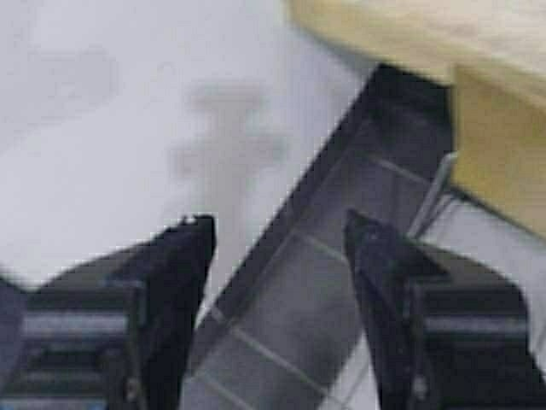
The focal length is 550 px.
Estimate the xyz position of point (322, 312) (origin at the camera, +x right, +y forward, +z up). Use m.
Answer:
(0.057, 1.201, -0.267)

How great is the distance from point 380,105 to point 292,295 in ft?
1.733

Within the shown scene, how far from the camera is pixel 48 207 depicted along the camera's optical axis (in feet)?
1.752

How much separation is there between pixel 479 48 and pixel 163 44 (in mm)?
379

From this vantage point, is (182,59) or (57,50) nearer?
(57,50)

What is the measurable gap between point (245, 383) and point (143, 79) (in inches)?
30.44

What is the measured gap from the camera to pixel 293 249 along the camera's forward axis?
4.179 ft

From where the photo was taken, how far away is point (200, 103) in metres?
0.687

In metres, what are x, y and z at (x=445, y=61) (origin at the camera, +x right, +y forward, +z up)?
(0.183, 0.675, 0.159)

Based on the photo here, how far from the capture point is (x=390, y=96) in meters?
1.353

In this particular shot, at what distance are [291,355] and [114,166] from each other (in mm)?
705

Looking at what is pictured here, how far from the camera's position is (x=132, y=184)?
63.8cm

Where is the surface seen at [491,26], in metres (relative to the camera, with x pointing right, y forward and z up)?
(0.246, 0.689, 0.207)

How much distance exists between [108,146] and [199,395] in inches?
29.05

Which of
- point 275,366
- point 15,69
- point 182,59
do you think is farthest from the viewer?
point 275,366

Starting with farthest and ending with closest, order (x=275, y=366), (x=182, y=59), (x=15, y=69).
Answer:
(x=275, y=366), (x=182, y=59), (x=15, y=69)

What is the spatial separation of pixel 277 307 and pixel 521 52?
30.02 inches

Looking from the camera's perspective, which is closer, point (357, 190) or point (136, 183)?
point (136, 183)

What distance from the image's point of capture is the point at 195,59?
642 mm

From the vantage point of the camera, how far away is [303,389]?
1.129 m

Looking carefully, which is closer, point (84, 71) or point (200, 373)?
point (84, 71)

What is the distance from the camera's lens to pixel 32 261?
552 mm

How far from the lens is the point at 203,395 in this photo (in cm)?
113.7
